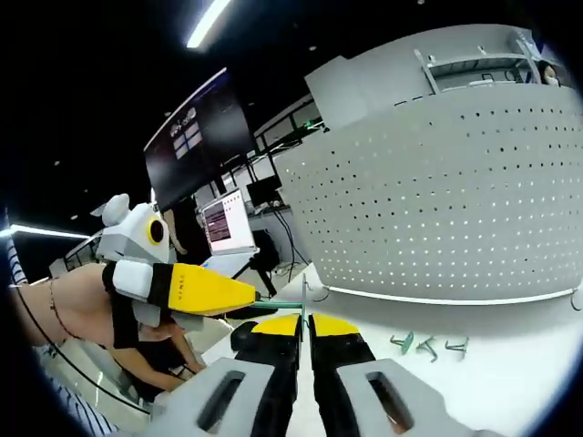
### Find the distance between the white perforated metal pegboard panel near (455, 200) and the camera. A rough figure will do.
approximately 221 millimetres

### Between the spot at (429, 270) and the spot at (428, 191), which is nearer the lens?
the spot at (428, 191)

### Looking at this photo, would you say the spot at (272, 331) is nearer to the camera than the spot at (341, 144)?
yep

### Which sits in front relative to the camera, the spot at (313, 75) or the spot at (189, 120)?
the spot at (189, 120)

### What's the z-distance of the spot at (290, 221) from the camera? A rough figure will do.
approximately 2563 millimetres

